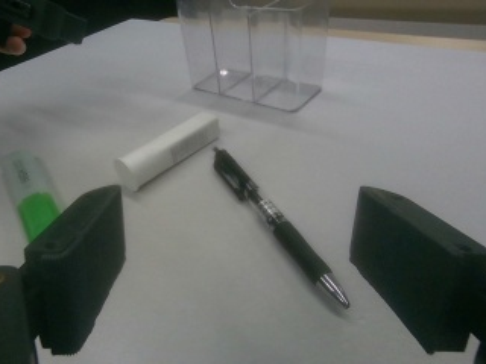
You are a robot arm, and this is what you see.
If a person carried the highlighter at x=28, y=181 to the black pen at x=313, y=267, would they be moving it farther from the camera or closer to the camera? Closer
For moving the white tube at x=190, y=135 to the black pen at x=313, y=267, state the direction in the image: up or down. Down
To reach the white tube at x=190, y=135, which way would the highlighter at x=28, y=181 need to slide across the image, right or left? Right
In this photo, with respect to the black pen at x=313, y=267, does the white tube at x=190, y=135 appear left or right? Left
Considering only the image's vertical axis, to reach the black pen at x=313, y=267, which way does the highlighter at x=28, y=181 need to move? Down
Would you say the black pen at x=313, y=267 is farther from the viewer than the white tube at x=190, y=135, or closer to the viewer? Closer
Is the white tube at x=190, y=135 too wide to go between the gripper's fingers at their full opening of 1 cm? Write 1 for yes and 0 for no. 1
